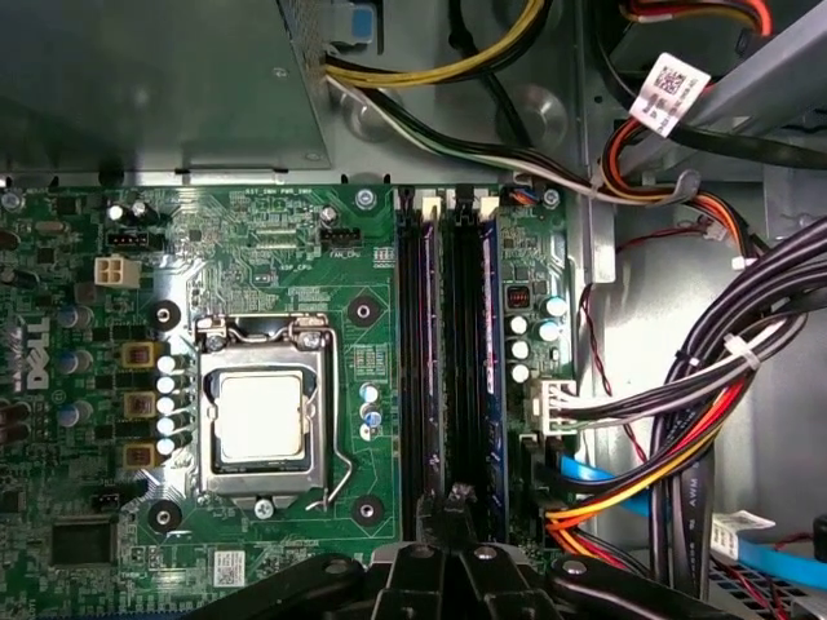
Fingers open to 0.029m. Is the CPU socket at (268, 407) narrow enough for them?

no

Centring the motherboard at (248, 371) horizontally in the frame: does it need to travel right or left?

right

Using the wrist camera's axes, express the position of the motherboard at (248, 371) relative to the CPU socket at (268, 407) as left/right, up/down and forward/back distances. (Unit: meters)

left 0.007m, up 0.013m and forward 0.000m

